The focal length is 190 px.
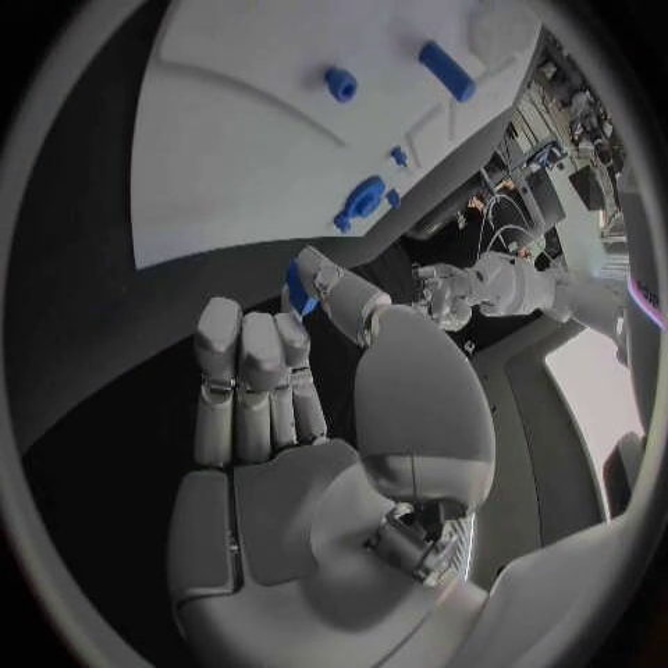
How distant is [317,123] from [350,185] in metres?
0.113

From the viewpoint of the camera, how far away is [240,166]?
9.1 centimetres

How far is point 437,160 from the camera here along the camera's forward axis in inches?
9.21

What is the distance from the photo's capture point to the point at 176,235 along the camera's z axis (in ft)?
0.317

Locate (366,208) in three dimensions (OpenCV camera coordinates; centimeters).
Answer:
(4.8, -12.6, 21.3)

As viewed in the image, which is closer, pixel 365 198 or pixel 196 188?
pixel 196 188

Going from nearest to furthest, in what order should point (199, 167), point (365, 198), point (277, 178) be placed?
point (199, 167), point (277, 178), point (365, 198)

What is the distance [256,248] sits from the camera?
0.623 ft

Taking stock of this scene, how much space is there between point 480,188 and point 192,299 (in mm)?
1688

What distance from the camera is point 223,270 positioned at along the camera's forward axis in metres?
0.179

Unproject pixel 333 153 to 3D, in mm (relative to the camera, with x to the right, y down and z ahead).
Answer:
(4, -120, 130)

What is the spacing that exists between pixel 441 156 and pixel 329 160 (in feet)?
0.790

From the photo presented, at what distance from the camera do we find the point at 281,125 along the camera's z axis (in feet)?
0.274

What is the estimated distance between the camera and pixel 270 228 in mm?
171

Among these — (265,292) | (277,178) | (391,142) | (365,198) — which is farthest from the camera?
(265,292)

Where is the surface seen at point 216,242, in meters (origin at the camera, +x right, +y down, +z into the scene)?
(-0.094, -0.060, 0.134)

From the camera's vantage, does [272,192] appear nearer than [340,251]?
Yes

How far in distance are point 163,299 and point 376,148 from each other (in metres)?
0.239

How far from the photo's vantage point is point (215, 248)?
13.8cm

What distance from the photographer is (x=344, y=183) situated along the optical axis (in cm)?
17.7

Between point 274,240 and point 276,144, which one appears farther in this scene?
point 274,240

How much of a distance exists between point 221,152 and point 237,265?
12.3cm
